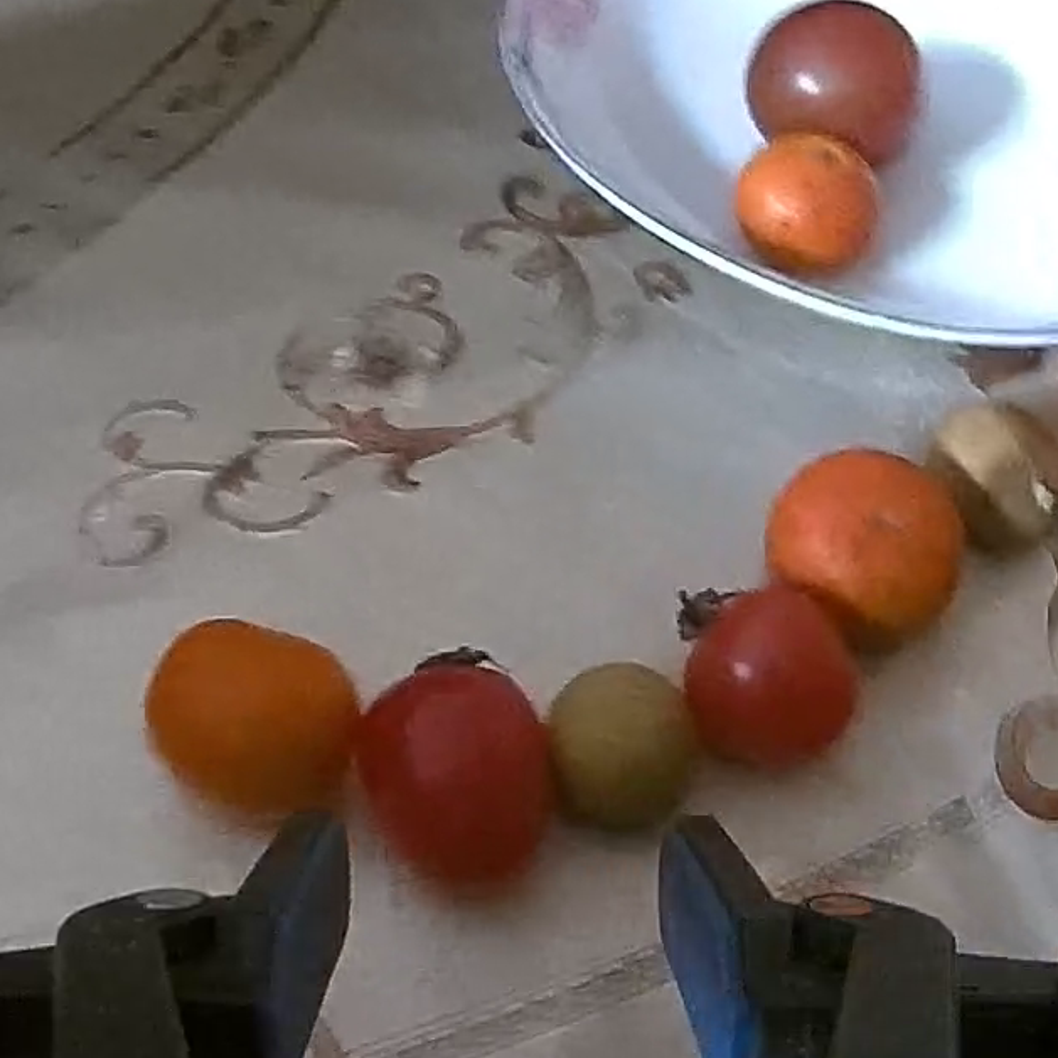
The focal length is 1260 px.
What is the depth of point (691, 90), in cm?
29.7
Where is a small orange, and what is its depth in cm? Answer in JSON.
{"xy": [809, 203], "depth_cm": 24.4}
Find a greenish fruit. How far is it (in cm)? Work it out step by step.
Location: (627, 747)
Edges: (607, 664), (640, 829)
Apparent size = sqrt((640 - 607)^2 + (829 - 664)^2) = 168 px
Real size ≈ 2.7 cm
Depth = focal length * real size / apparent size = 1260 * 2.7 / 168 = 20.2 cm
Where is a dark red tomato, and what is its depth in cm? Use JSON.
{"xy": [834, 81], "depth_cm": 25.3}
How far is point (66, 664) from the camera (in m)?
0.216
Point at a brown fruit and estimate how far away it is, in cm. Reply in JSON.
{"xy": [994, 477], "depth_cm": 22.2}
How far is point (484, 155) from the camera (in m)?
0.294
